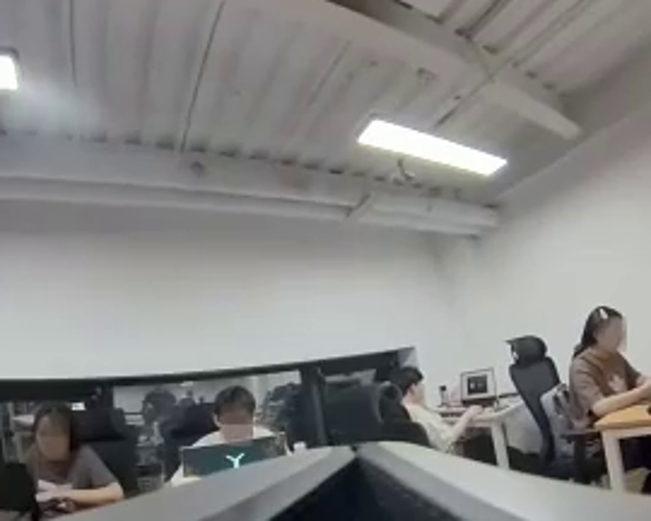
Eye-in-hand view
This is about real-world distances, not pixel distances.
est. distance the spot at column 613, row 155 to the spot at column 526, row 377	1.97 metres
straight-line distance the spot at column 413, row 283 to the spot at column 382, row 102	1.79 metres
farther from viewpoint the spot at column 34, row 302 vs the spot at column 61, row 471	the spot at column 34, row 302
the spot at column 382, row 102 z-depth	2.33 metres
